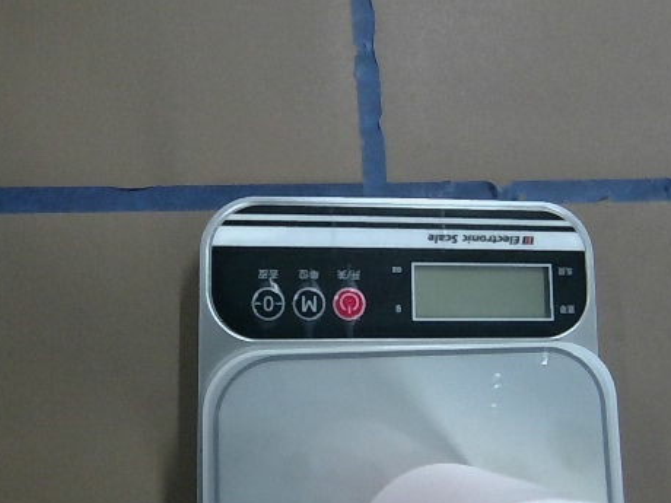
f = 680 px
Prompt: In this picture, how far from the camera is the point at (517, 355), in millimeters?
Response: That's 236 mm.

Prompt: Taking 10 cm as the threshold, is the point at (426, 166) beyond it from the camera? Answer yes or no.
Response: Yes.

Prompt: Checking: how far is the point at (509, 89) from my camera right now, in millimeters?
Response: Approximately 291 mm.

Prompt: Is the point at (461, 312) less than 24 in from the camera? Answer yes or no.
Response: Yes.

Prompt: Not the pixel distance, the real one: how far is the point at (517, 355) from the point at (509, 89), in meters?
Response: 0.118 m or so.

